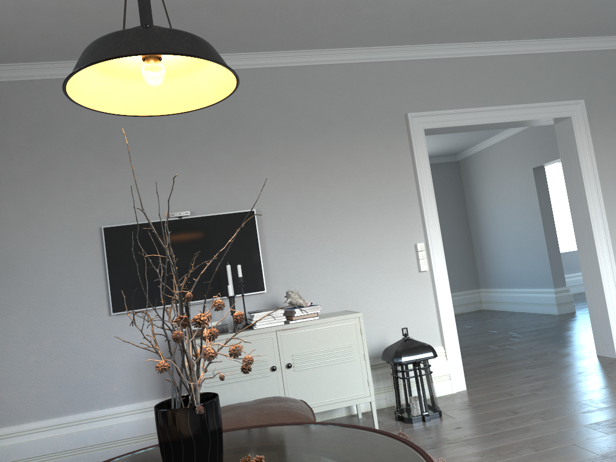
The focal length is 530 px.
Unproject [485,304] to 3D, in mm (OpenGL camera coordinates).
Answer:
(3045, -1316, -9168)

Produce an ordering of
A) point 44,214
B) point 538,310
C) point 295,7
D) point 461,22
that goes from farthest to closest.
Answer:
1. point 538,310
2. point 461,22
3. point 44,214
4. point 295,7

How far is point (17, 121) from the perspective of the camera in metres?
3.65

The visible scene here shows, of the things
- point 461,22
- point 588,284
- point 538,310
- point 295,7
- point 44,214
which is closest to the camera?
point 295,7

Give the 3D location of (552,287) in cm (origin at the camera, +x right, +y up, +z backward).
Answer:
(342, -84, -747)

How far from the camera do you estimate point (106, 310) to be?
3637 millimetres

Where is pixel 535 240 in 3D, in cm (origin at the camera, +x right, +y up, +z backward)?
(329, -19, -771)

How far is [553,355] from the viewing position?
4853 millimetres

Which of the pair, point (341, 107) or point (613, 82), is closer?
point (341, 107)

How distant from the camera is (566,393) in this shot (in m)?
3.65

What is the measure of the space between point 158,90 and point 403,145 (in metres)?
2.76

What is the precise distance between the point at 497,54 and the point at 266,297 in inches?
111

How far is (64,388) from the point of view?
11.6ft

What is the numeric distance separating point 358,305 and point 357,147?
1.22 metres

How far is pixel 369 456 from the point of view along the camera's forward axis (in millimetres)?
1612

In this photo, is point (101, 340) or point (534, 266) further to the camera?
point (534, 266)

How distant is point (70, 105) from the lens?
3737 mm

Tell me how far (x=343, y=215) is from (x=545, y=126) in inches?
177

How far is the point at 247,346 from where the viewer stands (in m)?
3.30

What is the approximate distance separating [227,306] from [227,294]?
95 mm

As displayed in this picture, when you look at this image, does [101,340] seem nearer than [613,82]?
Yes

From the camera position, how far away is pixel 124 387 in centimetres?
361

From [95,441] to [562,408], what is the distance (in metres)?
3.00
